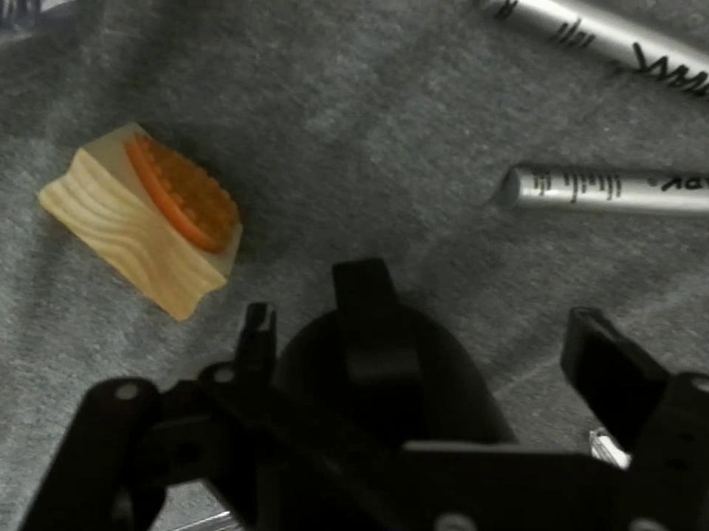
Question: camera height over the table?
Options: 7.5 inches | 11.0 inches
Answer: 7.5 inches

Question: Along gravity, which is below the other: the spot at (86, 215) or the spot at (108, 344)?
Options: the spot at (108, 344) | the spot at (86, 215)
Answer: the spot at (108, 344)

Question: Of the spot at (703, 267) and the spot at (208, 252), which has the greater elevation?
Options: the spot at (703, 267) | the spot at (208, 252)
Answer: the spot at (208, 252)

